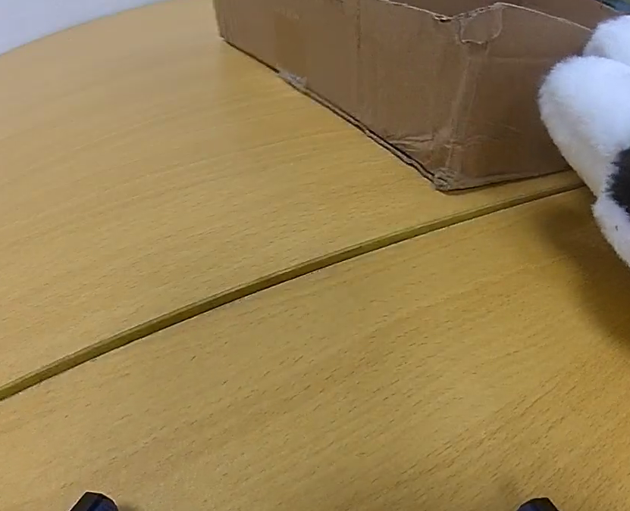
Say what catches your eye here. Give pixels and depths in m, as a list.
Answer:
- low open cardboard box [387, 43]: 0.196 m

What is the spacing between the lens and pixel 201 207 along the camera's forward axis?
0.189 m

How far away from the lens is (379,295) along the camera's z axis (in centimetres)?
15.1

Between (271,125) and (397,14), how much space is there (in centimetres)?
9.5

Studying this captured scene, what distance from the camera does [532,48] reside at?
0.165 metres

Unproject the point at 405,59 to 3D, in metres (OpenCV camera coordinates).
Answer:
(0.038, -0.088, 0.191)

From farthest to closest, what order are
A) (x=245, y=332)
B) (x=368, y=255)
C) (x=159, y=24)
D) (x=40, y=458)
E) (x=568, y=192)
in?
(x=159, y=24)
(x=568, y=192)
(x=368, y=255)
(x=245, y=332)
(x=40, y=458)

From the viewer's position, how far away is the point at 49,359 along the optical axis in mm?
131

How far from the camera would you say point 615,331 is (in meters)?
0.142

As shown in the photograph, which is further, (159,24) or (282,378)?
(159,24)

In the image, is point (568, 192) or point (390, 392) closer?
point (390, 392)

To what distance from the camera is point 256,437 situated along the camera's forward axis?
0.113 m

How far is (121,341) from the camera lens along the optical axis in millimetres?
136

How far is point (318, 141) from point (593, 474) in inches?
7.47

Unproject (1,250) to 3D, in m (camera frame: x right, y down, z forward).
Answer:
(-0.139, -0.010, 0.176)

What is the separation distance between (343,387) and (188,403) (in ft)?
0.143

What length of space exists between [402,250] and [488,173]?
0.069 metres

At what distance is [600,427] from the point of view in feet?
0.371
